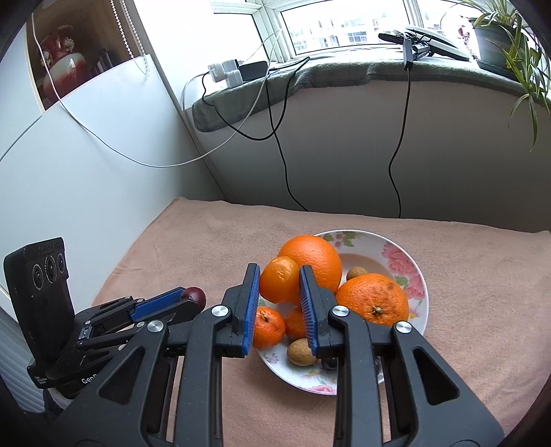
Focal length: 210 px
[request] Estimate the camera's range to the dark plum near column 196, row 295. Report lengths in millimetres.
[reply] Maybe 155 millimetres.
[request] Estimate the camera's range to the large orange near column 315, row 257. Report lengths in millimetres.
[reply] Maybe 174 millimetres.
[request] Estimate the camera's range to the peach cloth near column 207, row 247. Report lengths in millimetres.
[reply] Maybe 344 millimetres.
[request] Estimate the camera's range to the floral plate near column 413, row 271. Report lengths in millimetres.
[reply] Maybe 175 millimetres.
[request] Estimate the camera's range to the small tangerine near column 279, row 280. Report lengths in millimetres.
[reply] Maybe 114 millimetres.
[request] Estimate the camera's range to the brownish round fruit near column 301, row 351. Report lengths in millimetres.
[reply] Maybe 152 millimetres.
